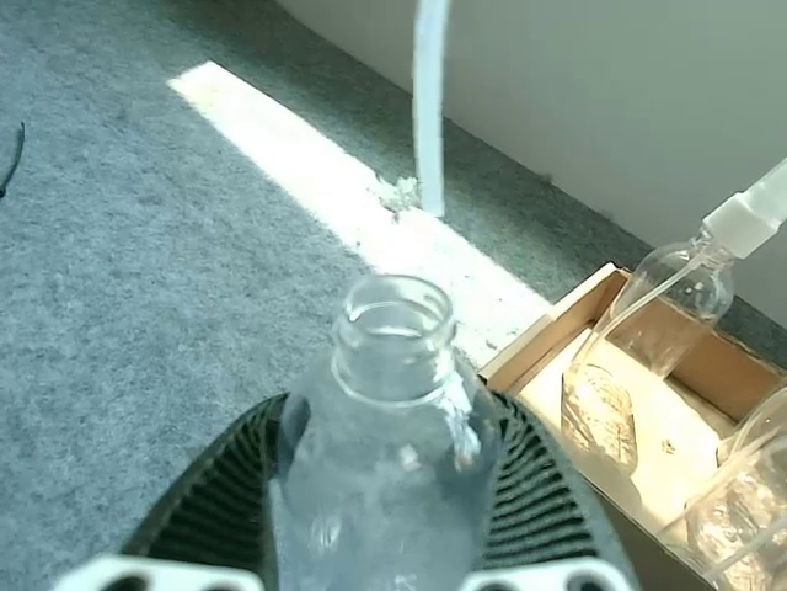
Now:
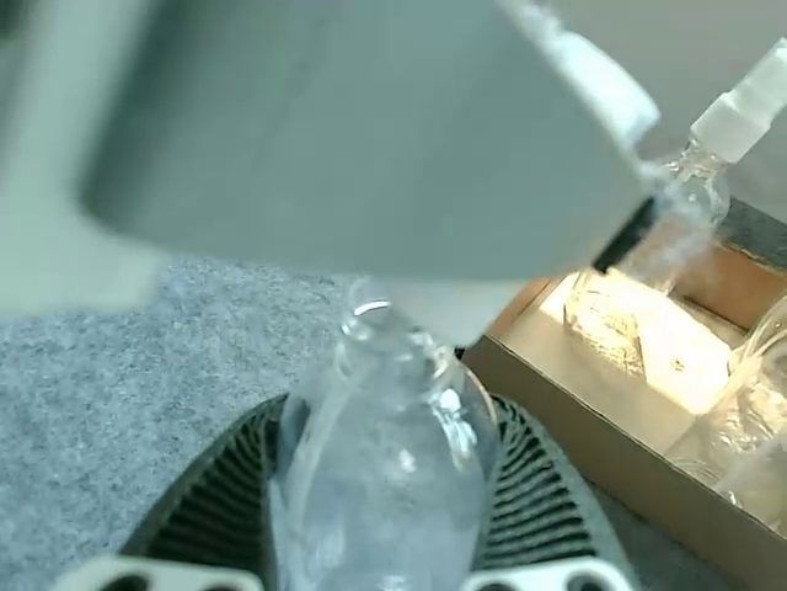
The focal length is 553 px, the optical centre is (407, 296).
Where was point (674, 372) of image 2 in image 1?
[665, 454]
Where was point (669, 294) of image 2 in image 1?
[665, 378]
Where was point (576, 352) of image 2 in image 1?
[571, 423]
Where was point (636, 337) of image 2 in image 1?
[630, 415]
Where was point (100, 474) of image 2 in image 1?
[86, 492]
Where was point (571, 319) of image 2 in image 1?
[568, 389]
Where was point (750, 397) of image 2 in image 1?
[738, 489]
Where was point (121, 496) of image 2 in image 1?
[105, 518]
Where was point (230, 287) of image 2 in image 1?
[238, 316]
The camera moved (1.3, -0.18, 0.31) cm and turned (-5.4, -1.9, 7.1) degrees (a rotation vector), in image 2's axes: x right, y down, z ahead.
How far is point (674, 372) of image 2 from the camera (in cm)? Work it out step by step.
Same point in image 1: (665, 454)
Lens distortion: small
Without the rotation = (665, 454) rotated by (5.4, 1.9, -7.1) degrees = (697, 367)
Disparity in x = 697 - 674 = 23 px
Pixels from centre = 697 - 407 = 290 px
Depth = (focal length · move right - pixels from centre · move ahead) / disparity = (553 · 1.3 - 290 · 0.31) / 23 = (718.9 - 89.9) / 23 = 629 / 23 = 27.3 cm
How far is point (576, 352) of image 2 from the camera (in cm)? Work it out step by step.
Same point in image 1: (571, 423)
Lens distortion: small
Without the rotation = (571, 423) rotated by (5.4, 1.9, -7.1) degrees = (600, 348)
Disparity in x = 600 - 576 = 24 px
Pixels from centre = 600 - 407 = 193 px
Depth = (focal length · move right - pixels from centre · move ahead) / disparity = (553 · 1.3 - 193 · 0.31) / 24 = (718.9 - 59.83) / 24 = 659.07 / 24 = 27.5 cm
